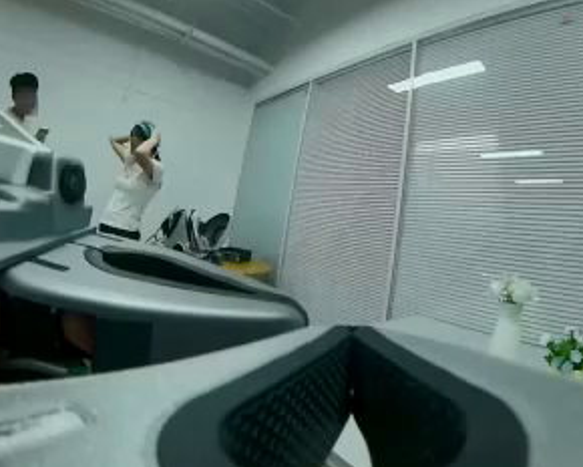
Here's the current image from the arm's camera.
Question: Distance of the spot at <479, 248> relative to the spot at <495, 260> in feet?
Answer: 0.3

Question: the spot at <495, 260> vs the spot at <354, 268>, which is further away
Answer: spot at <354, 268>

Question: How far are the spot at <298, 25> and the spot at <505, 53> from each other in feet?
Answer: 8.4

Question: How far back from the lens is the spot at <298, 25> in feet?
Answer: 9.7

